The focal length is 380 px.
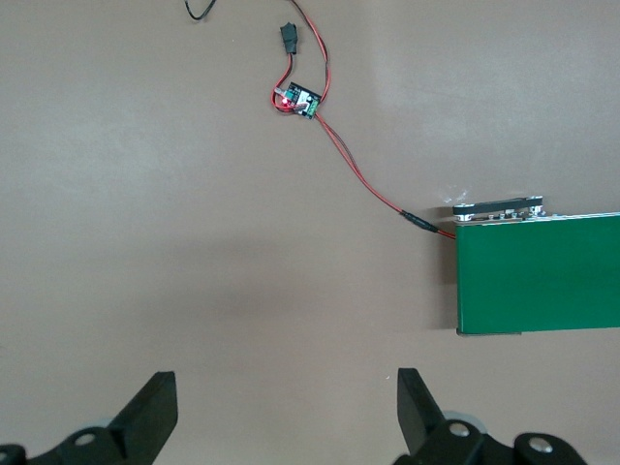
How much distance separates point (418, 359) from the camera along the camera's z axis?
59.3 cm

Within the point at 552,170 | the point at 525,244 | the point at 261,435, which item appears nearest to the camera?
the point at 525,244

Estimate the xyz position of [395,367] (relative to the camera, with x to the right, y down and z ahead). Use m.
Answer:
(0.132, 0.210, 0.599)

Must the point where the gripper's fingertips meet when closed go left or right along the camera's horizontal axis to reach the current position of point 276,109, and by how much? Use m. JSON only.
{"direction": "left", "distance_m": 0.043}

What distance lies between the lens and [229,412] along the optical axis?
2.113 ft

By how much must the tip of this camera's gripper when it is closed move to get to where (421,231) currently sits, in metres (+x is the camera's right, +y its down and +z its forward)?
(0.171, -0.071, 0.391)

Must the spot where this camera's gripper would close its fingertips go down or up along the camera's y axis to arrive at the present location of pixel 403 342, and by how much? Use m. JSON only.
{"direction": "down", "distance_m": 0.104}

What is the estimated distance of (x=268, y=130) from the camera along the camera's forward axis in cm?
55.1

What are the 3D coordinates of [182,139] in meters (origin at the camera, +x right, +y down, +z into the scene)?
(-0.197, -0.148, 0.566)

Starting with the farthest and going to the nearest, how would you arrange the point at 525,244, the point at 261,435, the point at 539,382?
the point at 261,435 > the point at 539,382 > the point at 525,244

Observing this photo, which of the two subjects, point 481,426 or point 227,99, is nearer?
point 227,99

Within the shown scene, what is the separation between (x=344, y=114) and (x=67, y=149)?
0.437 meters

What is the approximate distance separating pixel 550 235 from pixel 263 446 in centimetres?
56.2

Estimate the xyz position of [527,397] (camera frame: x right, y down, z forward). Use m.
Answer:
(0.338, 0.254, 0.587)

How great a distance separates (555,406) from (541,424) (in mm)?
38

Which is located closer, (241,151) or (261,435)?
(241,151)

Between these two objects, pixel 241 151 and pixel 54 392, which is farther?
pixel 54 392

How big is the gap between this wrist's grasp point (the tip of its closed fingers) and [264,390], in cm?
51.1

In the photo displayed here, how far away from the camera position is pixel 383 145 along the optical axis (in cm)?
53.9

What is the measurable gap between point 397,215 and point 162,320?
0.420 meters

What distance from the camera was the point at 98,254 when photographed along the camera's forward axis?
0.614 m

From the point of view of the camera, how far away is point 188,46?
1.771 feet

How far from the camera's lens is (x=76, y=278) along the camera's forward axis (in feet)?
2.057

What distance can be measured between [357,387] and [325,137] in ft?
1.311

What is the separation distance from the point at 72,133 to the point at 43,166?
0.248 feet

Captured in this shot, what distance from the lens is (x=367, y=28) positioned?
0.512m

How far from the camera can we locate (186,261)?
60.2 centimetres
